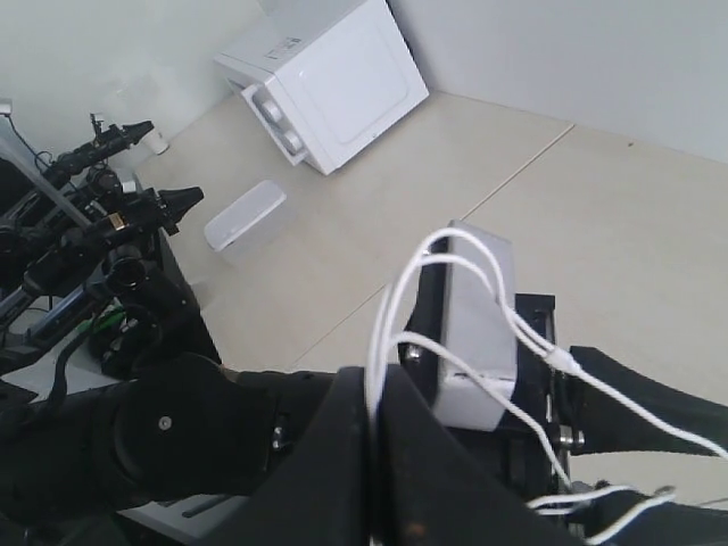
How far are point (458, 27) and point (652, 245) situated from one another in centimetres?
54.5

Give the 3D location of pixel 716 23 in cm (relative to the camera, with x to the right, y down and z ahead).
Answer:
(37.8, -24.3, 60.2)

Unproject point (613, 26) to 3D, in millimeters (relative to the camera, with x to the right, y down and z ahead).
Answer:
(321, -286, 723)

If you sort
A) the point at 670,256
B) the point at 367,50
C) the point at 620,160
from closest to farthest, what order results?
the point at 670,256
the point at 620,160
the point at 367,50

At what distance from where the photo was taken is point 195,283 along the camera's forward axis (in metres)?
1.20

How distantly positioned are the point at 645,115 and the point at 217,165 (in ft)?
3.79

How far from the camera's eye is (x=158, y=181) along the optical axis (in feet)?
5.92

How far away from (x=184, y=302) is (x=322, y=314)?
13.98 inches

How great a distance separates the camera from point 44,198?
4.746 feet

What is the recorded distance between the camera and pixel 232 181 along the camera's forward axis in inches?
58.34

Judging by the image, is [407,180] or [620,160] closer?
[620,160]

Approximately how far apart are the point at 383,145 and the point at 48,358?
0.86 metres

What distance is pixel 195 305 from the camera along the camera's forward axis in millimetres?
1122

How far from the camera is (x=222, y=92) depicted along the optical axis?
2.06 meters

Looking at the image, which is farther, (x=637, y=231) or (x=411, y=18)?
(x=411, y=18)

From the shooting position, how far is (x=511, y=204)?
2.868 feet

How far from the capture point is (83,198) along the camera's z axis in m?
1.48

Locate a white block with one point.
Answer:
(478, 308)
